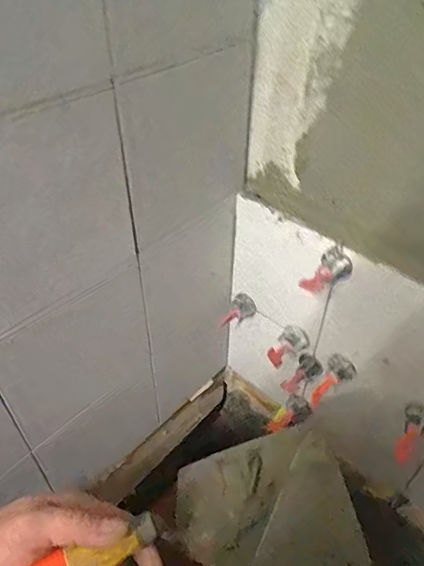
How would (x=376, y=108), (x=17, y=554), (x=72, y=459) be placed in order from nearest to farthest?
(x=17, y=554), (x=376, y=108), (x=72, y=459)

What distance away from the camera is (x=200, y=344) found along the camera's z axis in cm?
59.3

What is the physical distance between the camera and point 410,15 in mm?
304

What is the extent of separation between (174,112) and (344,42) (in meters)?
0.140

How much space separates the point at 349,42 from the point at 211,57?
106mm

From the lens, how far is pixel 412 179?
1.175ft

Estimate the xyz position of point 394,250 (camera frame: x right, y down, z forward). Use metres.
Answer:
(0.158, -0.028, 0.391)

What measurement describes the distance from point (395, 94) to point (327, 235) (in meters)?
0.137

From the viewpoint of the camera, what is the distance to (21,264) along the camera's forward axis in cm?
31.5

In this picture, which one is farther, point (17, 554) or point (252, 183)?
point (252, 183)

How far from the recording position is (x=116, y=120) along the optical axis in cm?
31.3

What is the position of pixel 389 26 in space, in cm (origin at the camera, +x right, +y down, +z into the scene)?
(12.5, -18.0, 31.7)

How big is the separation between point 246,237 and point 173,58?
22.0 centimetres

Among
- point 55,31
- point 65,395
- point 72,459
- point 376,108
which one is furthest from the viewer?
point 72,459

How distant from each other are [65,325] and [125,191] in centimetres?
12.2

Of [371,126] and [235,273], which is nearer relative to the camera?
[371,126]

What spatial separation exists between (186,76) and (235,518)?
0.353 meters

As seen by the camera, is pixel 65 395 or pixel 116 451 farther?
pixel 116 451

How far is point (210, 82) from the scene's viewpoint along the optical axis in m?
0.369

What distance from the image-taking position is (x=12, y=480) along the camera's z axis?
1.339ft

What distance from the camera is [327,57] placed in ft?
1.173

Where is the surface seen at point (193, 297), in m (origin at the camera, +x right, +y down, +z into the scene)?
(-0.022, 0.017, 0.536)

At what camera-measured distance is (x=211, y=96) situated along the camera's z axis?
14.92 inches
